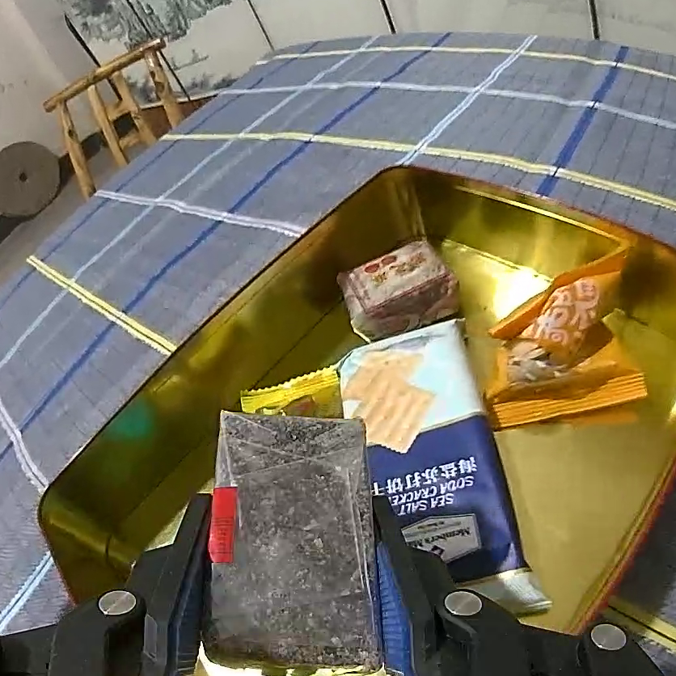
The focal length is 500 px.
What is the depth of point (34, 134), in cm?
249.8
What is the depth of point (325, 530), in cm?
10.4
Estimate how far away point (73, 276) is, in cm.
40.2
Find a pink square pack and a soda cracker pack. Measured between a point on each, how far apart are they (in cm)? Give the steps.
Pink square pack: pixel (399, 289), depth ≈ 21.1 cm
Soda cracker pack: pixel (415, 390), depth ≈ 18.8 cm
Difference in the image plane ≈ 4.3 cm
Depth difference = 21.1 − 18.8 = 2.3 cm
Straight-line distance = √(difference in the image plane² + depth difference²) = √(4.3² + 2.3²) = 4.9 cm
